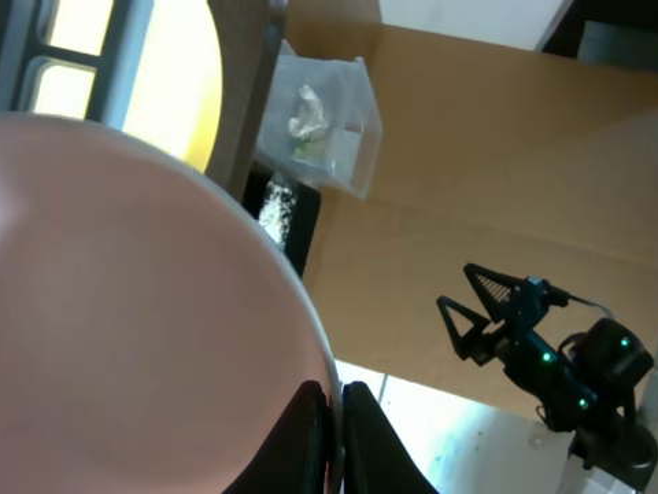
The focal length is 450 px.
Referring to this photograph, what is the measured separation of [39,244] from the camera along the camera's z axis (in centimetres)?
10.9

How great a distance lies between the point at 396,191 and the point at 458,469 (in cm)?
315.8

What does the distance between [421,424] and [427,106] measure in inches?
120.54

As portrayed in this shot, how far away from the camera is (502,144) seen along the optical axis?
1031 millimetres

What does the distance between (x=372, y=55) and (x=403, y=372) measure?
75.9 centimetres

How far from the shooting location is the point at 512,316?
51.4cm

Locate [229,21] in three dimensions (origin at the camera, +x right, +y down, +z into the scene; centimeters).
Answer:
(-9.0, -20.3, 40.0)

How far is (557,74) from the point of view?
1.01m

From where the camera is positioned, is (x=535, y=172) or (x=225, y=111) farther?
(x=535, y=172)

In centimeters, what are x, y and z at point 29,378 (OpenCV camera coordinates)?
(-8.0, 3.5, 11.7)

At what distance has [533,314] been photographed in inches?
20.73

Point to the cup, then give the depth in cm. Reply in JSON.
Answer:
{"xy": [80, 302], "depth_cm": 11.4}

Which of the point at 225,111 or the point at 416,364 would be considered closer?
the point at 225,111

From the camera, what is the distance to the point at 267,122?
546 millimetres

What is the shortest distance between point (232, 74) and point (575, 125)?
87.2 centimetres

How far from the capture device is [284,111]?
0.57 meters

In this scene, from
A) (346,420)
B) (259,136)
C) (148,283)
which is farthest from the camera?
(259,136)

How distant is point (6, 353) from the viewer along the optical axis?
0.12 meters
